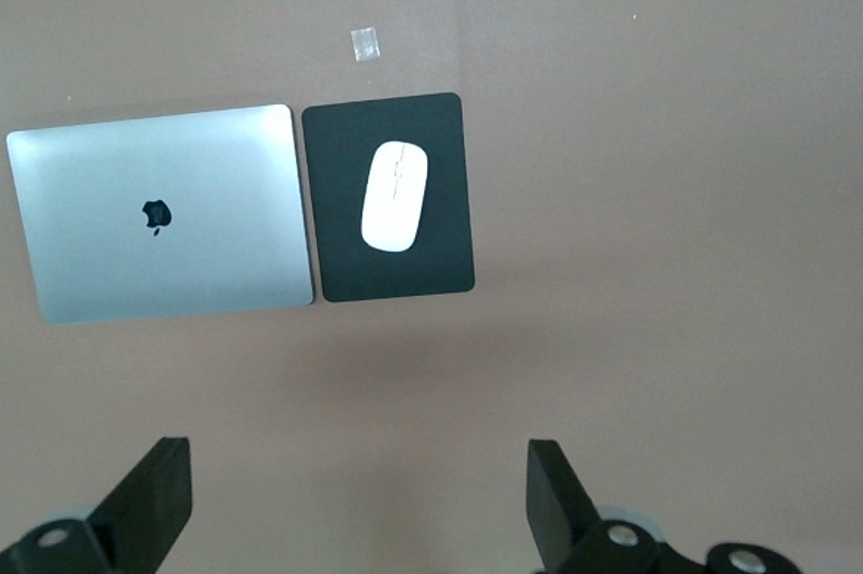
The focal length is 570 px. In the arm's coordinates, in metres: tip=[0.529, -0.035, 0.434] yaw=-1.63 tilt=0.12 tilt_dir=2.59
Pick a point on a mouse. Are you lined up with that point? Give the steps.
Mouse: pixel (393, 202)
Spot straight below the gripper: (410, 216)
Gap right in the image ≈ -0.017 m
Gap up in the image ≈ 0.014 m
Image right, in the arm's axes = (cos(yaw), sin(yaw)) = (cos(-1.63), sin(-1.63)) = (-0.059, -0.998)
Image up, in the arm's axes = (-sin(yaw), cos(yaw)) = (0.998, -0.059)
Move = gap right * image right + gap up * image up = -0.017 * (-0.059, -0.998) + 0.014 * (0.998, -0.059) = (0.015, 0.016) m
Goal = tip + move = (0.529, -0.035) + (0.015, 0.016) = (0.544, -0.019) m
Distance to move = sqrt(0.015^2 + 0.016^2) = 0.022 m
Lined up (within 0.02 m)? 0.022 >= 0.02, so no
